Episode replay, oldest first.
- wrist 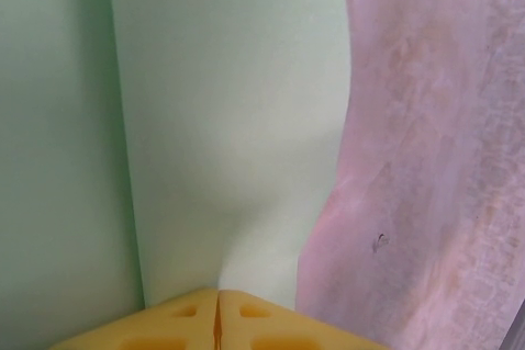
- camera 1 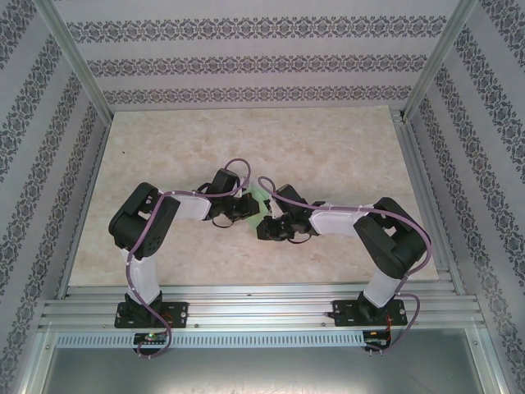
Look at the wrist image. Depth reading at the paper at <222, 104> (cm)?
9.0
